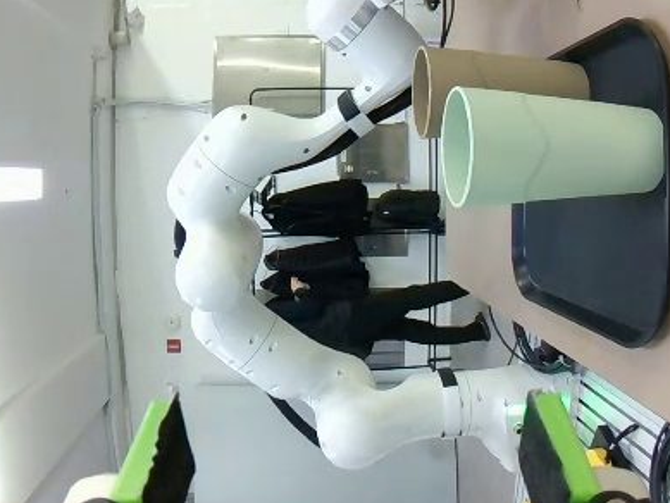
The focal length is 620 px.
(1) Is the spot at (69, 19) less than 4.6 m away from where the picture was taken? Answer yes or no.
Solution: Yes
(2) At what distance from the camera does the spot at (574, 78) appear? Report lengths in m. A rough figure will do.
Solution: I'd estimate 0.54 m.
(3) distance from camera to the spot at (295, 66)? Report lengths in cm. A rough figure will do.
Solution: I'd say 442 cm.
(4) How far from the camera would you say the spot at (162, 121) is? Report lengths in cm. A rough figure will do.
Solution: I'd estimate 447 cm.
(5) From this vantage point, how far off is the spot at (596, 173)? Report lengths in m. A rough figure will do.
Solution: That's 0.42 m.
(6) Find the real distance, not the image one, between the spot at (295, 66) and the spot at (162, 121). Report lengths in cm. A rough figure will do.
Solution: About 107 cm apart.
